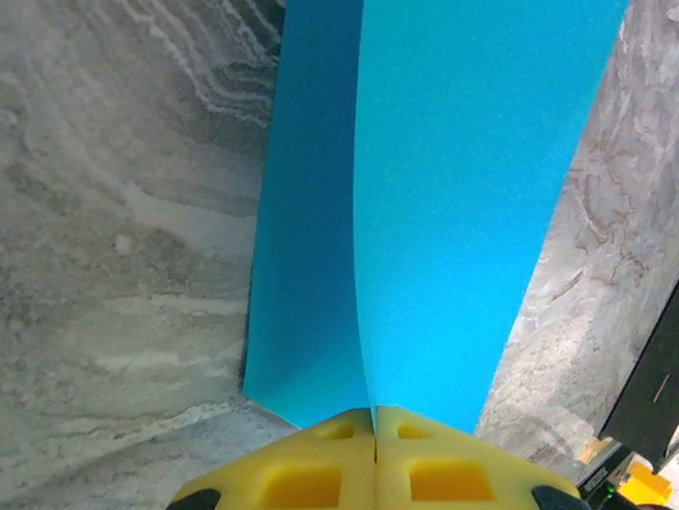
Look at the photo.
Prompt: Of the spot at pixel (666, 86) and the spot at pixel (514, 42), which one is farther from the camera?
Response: The spot at pixel (666, 86).

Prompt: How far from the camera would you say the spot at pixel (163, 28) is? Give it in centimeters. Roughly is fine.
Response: 6 cm.

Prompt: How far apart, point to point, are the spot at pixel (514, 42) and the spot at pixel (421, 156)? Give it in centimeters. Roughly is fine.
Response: 3 cm.

